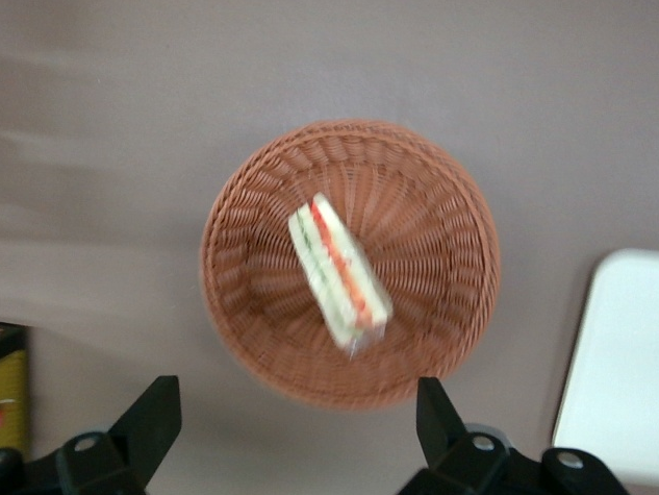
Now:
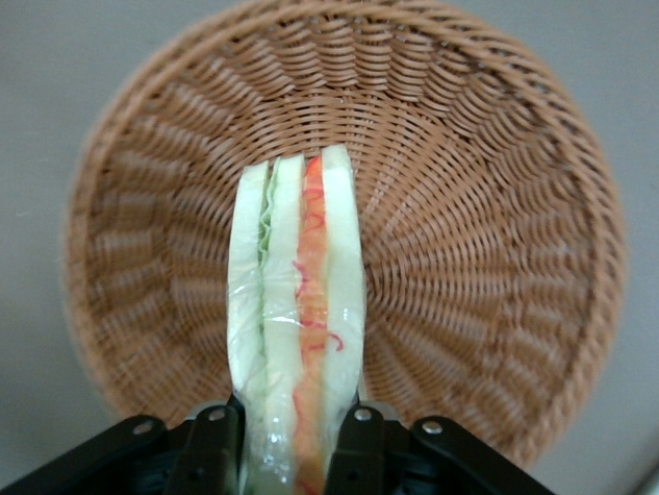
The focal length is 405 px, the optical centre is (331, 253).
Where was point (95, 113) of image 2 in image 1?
[187, 238]
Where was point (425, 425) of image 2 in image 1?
on the gripper
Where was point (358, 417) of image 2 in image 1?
on the gripper
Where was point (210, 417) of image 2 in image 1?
on the gripper
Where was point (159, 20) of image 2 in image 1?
[199, 177]
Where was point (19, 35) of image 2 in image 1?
[136, 217]
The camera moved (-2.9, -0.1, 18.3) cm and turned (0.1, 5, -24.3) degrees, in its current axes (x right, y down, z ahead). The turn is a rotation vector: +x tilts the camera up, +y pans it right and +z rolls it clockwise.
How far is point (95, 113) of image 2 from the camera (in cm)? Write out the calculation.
Same point in image 1: (187, 238)
Lens distortion: small
Corrected for the turn = (187, 238) rotated by (-0.1, -5, 24.3) degrees = (167, 171)
Parallax in x = 167 - 95 = 72 px
Pixels from centre = 167 - 331 = -164 px
Depth = (focal length · move right - pixels from centre · move ahead) / parallax = (405 · (-2.9) - (-164) · 18.3) / 72 = (-1174.5 - (-3001.2)) / 72 = 1826.7 / 72 = 25.4 cm
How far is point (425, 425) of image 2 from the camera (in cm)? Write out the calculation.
Same point in image 1: it moves with the camera, so can't triangulate
Estimated depth ≈ 11.0 cm
